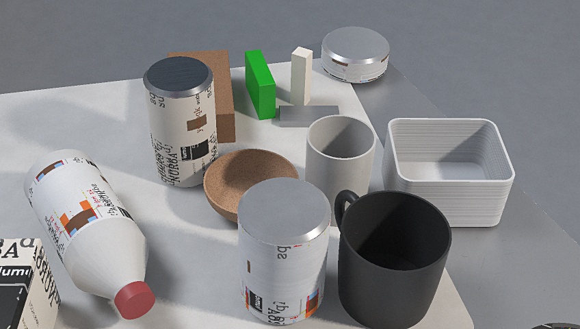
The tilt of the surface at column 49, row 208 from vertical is 42°.
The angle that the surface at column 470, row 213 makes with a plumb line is 0°.
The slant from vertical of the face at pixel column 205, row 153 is 0°.
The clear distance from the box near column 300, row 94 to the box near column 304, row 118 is 0.6 centimetres.
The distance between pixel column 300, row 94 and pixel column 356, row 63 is 8.4 centimetres.
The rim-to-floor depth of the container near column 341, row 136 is 8.2 centimetres.
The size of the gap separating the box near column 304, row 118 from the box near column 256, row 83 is 0.4 centimetres.
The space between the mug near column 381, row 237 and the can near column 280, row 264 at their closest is 1.0 centimetres.
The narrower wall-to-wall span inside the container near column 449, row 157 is 9.0 centimetres.
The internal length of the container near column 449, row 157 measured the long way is 10.7 centimetres.
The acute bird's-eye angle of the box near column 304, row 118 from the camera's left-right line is 2°.
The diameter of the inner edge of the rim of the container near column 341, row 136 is 6.1 centimetres.
